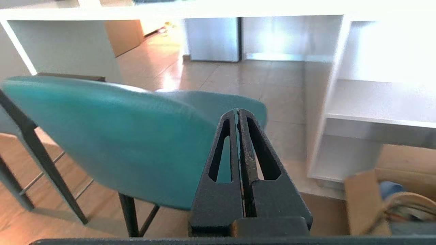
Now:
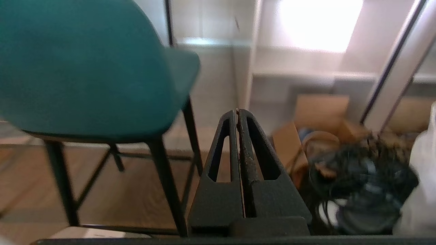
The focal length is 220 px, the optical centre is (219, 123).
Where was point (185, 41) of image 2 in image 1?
[255, 56]
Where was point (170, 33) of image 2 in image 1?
[240, 49]
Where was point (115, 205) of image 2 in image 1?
[173, 232]
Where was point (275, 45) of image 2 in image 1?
[360, 78]
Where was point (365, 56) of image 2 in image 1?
out of view
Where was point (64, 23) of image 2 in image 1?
[128, 134]
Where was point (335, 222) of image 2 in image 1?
out of view
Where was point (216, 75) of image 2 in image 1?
[284, 96]
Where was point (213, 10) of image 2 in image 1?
[287, 24]
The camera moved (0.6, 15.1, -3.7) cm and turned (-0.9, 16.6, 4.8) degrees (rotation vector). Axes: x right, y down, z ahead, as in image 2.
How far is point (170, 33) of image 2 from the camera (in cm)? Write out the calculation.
In image 1: (240, 49)
Lens distortion: small
Without the rotation = (240, 49) rotated by (0.9, -16.6, -4.8) degrees = (169, 45)
Parallax in y = 45 - 33 = 12 px
Pixels from centre = 45 - 123 = -78 px
Depth = (focal length * move down - pixels from centre * move ahead) / parallax = (220 * 15.1 - (-78) * (-3.7)) / 12 = (3322 - 288.6) / 12 = 3033.4 / 12 = 252.8 cm
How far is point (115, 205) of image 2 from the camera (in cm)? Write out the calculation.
In image 1: (173, 232)
Lens distortion: small
Without the rotation = (173, 232) rotated by (0.9, -16.6, -4.8) degrees = (111, 245)
Parallax in y = 245 - 205 = 40 px
Pixels from centre = 245 - 123 = 122 px
Depth = (focal length * move down - pixels from centre * move ahead) / parallax = (220 * 15.1 - 122 * (-3.7)) / 40 = (3322 - (-451.4)) / 40 = 3773.4 / 40 = 94.3 cm
